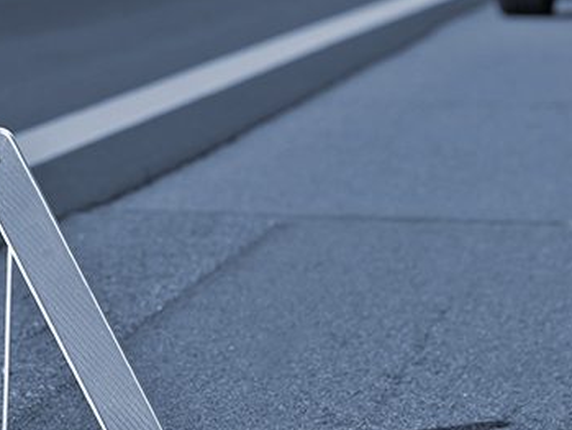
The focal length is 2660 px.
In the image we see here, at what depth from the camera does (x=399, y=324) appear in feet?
19.6

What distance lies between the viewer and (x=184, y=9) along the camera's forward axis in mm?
15356

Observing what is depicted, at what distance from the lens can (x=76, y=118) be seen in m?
9.71

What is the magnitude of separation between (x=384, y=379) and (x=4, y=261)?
166cm

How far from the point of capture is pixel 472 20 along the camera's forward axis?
14.8 metres

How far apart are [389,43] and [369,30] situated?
0.76 meters

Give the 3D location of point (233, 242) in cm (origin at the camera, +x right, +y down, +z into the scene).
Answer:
(-14, 7, 706)

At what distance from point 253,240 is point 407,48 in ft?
19.4

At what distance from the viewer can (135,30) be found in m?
13.8

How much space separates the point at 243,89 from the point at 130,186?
2823 mm

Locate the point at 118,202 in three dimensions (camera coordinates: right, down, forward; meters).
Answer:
(-0.49, -0.04, 7.75)

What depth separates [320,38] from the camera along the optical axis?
13273mm

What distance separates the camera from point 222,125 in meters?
9.64

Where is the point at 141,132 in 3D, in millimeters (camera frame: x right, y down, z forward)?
(-508, -291, 9371)

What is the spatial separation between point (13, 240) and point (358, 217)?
3386mm

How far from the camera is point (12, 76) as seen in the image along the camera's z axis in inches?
446

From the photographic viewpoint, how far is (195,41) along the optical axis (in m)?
13.0
